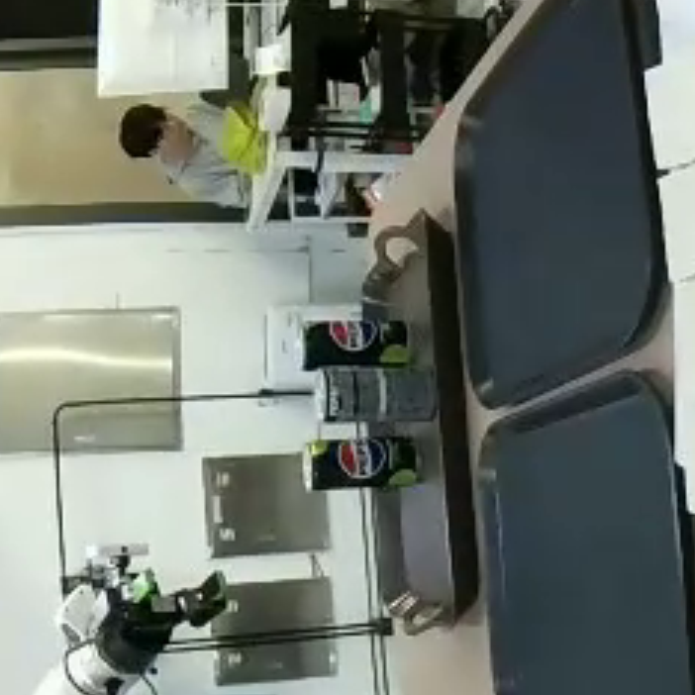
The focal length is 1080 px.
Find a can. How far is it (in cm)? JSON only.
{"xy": [334, 343], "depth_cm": 106.9}
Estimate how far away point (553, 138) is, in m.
0.730
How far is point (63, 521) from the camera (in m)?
3.745
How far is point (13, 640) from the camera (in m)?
3.662
